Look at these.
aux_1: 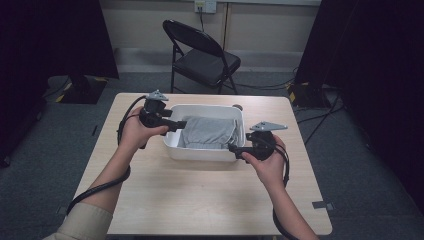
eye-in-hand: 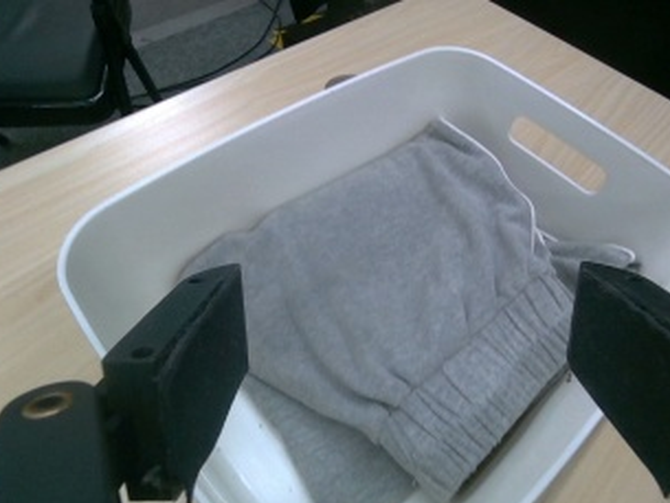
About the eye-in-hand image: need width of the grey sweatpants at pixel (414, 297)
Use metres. 0.175
